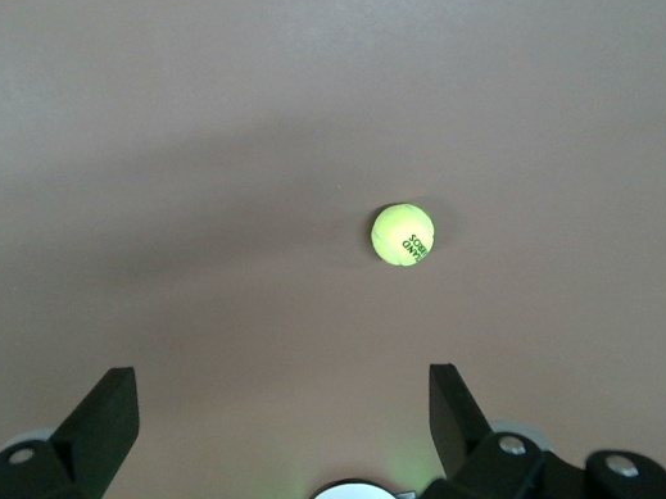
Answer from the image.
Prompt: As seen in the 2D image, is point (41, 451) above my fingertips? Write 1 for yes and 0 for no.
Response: 0.

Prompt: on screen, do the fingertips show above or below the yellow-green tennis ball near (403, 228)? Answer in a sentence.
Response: The fingertips appear below the yellow-green tennis ball near (403, 228) in the 2D image.

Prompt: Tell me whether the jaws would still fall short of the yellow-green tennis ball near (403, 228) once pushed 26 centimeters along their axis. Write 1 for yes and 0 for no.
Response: 1

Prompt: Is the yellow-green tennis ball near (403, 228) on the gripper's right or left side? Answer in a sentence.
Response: With respect to the fingers, the yellow-green tennis ball near (403, 228) is located on the right.

